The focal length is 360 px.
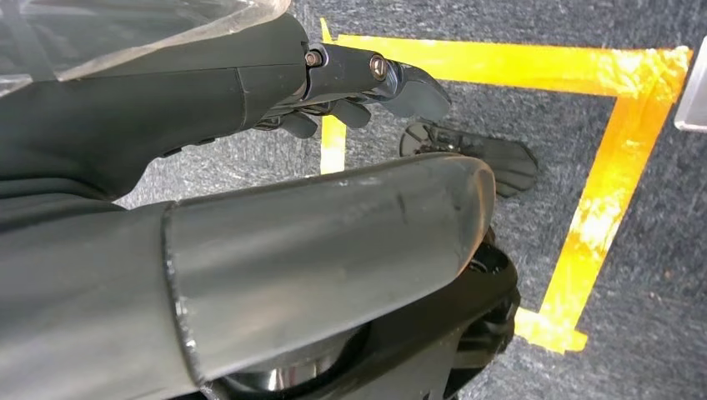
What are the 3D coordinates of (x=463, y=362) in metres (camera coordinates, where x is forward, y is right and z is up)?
(0.232, 0.071, -0.103)

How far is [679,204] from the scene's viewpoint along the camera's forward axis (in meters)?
0.518

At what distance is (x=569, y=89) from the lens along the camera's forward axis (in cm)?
53.4

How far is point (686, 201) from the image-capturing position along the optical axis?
1.679ft

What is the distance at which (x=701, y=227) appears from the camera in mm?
515

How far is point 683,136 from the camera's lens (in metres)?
0.488

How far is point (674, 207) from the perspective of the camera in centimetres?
52.2

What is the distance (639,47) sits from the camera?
1.576ft

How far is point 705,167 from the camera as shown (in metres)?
0.489

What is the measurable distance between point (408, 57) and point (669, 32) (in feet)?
1.182

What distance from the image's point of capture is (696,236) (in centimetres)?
52.1

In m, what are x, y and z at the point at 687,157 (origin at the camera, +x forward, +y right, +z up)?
(0.495, 0.462, 0.062)

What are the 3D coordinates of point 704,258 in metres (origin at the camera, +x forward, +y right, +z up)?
(0.527, 0.517, -0.082)
